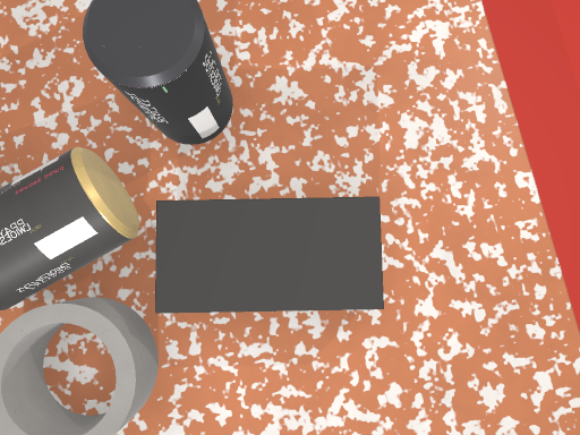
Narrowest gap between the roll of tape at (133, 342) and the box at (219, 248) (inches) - 1 in
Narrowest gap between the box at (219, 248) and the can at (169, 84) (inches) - 2 in
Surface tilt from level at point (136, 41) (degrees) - 0 deg
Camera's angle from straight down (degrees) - 6 deg
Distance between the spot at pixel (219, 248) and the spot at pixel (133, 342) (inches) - 4 in
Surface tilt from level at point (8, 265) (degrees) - 35 deg
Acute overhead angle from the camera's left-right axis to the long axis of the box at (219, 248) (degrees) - 1 deg
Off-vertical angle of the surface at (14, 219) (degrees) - 88 deg
